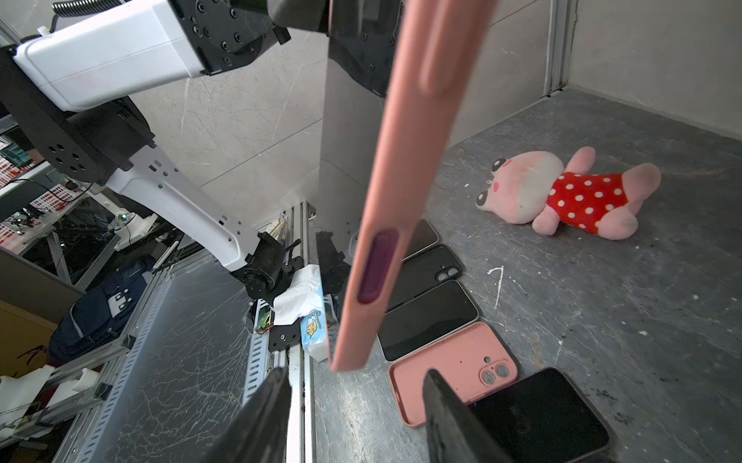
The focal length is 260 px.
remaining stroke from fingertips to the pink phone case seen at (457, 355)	17.8 cm
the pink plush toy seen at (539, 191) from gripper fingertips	40.7 cm
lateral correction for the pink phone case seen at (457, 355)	right
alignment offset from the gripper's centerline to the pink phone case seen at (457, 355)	right 13.0 cm and down 20.3 cm
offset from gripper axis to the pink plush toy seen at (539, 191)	right 26.6 cm and down 3.3 cm
